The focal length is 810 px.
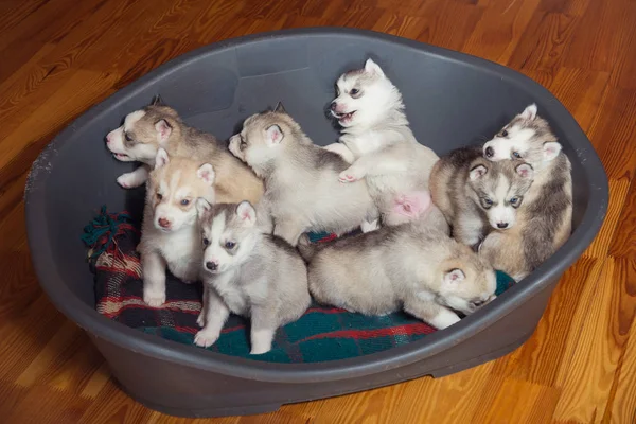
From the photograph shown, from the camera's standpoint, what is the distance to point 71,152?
2.18 metres

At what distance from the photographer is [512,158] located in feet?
7.08

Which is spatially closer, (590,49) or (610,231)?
(610,231)

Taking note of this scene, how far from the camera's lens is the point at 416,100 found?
2527mm

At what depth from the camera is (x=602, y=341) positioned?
7.00 feet

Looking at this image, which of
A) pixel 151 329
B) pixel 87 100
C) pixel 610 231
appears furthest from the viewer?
pixel 87 100

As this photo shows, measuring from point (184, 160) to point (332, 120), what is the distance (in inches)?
26.8

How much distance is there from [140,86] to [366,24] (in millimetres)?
1315

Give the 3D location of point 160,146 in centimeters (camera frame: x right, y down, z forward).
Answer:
(-44, -18, 225)

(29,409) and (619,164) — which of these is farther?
(619,164)

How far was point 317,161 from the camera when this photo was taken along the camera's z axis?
224 centimetres

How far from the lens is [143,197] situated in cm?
244

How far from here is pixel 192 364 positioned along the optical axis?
168 cm

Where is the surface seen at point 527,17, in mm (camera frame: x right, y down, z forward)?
(880, -818, 3391)

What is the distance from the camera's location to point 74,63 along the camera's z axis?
324 cm

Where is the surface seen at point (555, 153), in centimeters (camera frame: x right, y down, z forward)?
(62, -15, 210)

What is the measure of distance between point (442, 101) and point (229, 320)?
0.95 meters

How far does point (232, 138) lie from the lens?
2312 millimetres

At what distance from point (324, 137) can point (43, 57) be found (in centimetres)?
136

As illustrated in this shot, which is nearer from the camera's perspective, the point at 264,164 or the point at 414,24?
the point at 264,164

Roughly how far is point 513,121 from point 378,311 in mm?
646

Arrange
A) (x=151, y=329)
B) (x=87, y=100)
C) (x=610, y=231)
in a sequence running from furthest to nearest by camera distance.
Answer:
(x=87, y=100)
(x=610, y=231)
(x=151, y=329)

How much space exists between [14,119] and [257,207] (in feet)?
4.06
